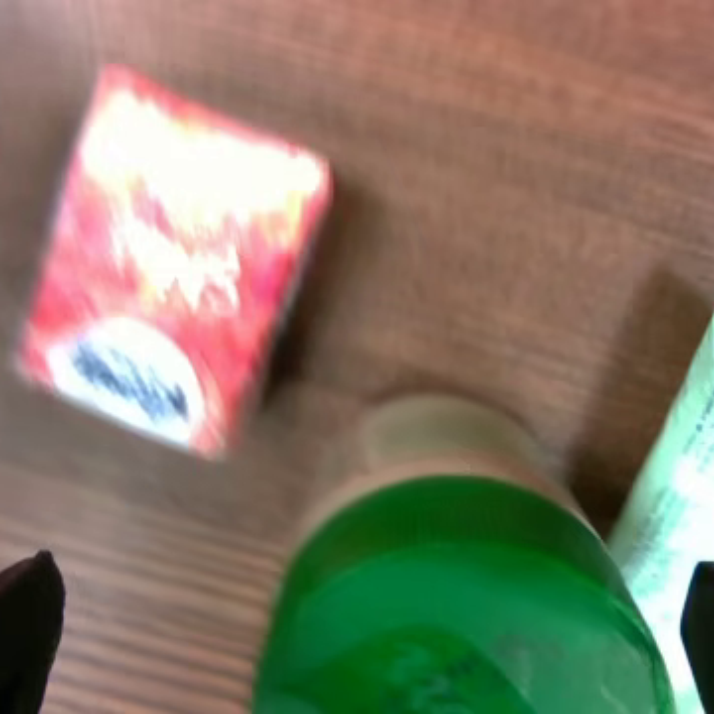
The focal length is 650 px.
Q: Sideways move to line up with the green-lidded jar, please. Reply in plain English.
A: 1.2 cm to the right, roughly.
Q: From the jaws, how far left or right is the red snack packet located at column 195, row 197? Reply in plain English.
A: For the red snack packet: 3.9 cm to the left.
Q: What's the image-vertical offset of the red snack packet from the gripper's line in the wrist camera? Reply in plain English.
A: Just 4.4 cm up.
